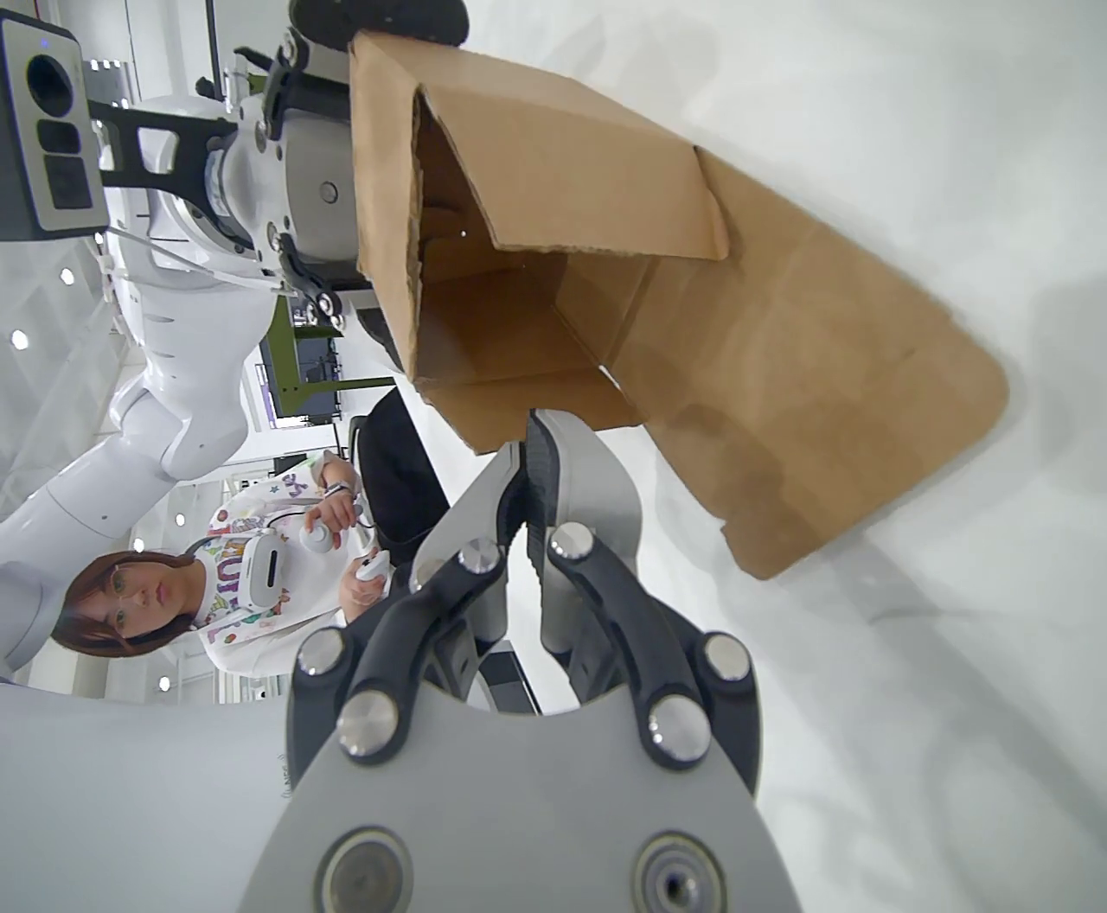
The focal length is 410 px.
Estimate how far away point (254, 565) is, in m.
0.777
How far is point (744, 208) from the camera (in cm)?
10.9
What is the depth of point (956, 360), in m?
0.076
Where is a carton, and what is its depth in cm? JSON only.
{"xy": [566, 290], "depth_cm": 18.3}
